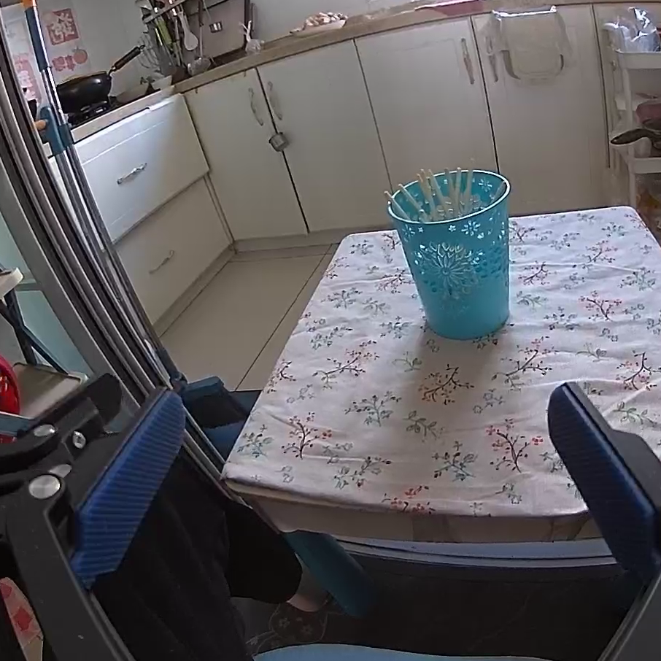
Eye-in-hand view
grip width for the turquoise perforated plastic cup @ <459, 263>: 11 centimetres
the turquoise perforated plastic cup @ <459, 263> length: 19 centimetres
deeper object, the pale chopsticks @ <441, 198> vs the turquoise perforated plastic cup @ <459, 263>: the pale chopsticks
